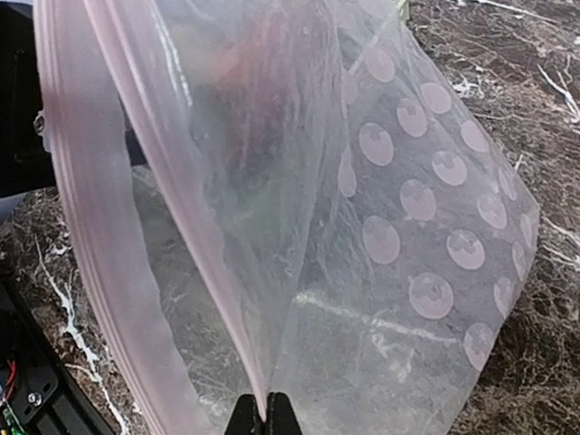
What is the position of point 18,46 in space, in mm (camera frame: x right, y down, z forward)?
(-84, -52, 108)

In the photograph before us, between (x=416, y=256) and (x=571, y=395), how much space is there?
6.51 inches

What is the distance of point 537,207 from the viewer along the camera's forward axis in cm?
32.7

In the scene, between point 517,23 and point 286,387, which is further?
point 517,23

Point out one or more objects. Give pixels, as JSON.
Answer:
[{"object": "zipper", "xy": [51, 129]}]

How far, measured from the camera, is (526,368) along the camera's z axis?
0.274 meters

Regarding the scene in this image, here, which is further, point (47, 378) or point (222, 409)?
point (47, 378)

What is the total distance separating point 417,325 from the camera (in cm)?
30.5

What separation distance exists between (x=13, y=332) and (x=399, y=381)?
37.8 cm

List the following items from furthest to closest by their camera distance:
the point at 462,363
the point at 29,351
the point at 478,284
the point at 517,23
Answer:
the point at 517,23, the point at 29,351, the point at 478,284, the point at 462,363

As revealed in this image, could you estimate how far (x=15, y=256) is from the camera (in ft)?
1.484

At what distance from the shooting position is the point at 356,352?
0.306 meters

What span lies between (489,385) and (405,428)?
0.068 meters

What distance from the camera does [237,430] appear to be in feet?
0.251

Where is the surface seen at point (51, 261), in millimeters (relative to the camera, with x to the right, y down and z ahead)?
(-266, 53, 432)

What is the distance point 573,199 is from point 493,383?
0.559 ft

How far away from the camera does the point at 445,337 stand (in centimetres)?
29.8

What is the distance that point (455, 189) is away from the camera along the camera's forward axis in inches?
13.59
